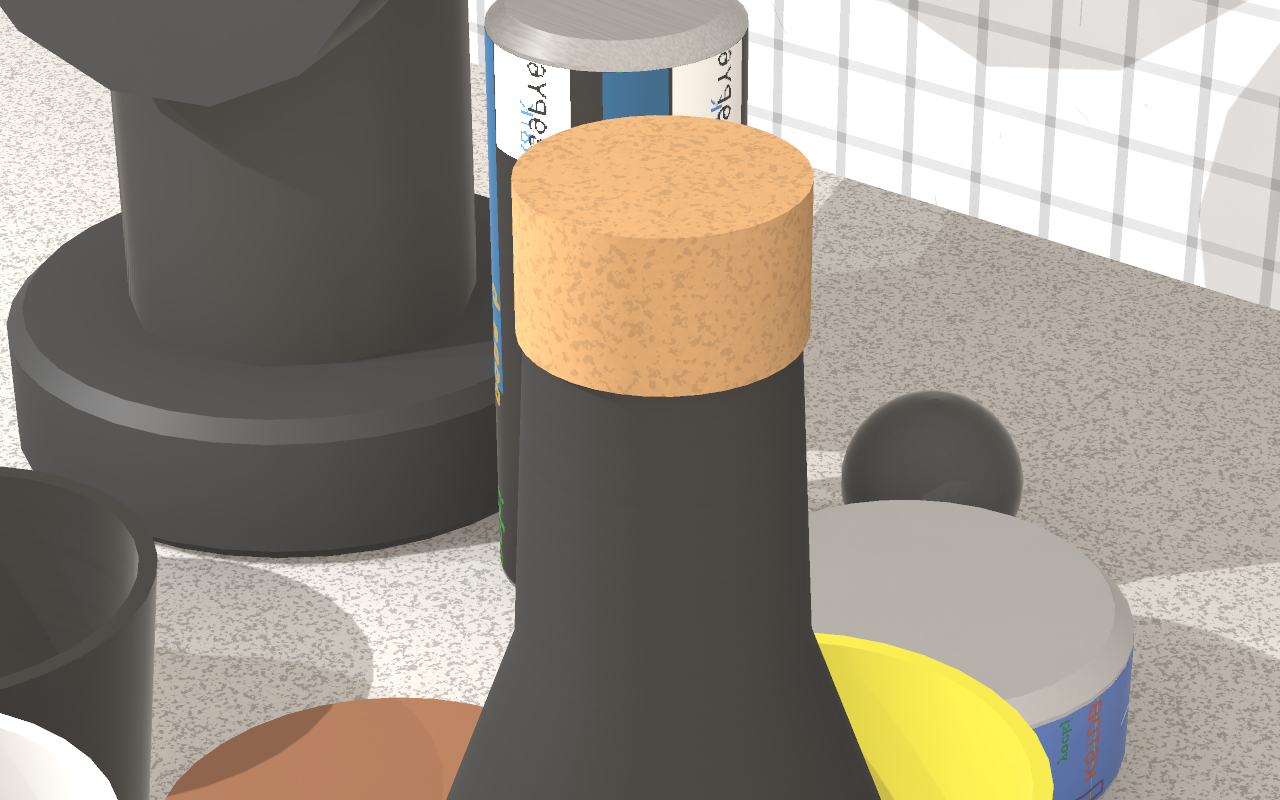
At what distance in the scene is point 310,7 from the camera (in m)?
0.627

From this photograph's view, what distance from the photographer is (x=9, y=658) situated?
1.737 ft

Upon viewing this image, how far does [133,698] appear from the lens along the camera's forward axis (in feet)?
1.596

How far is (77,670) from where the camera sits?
1.537 feet

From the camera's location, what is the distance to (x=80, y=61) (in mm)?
655

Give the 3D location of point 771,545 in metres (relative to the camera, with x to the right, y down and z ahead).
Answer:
(0.013, 0.015, 0.315)

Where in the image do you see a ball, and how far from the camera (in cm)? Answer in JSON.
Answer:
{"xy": [933, 454], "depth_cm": 66.0}

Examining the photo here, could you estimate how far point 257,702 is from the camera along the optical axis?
2.097 feet

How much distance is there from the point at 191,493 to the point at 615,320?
0.395 m

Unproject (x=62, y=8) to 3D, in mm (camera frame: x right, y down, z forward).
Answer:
(-121, -82, 650)

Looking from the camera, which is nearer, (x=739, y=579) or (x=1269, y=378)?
(x=739, y=579)

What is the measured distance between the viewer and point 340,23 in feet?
2.055

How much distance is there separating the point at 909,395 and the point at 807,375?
0.093m

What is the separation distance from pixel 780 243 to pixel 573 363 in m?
0.023

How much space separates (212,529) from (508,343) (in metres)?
0.089

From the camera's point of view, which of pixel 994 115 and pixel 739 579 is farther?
pixel 994 115

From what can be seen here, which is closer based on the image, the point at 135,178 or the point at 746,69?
the point at 746,69

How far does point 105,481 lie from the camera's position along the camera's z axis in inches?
27.21
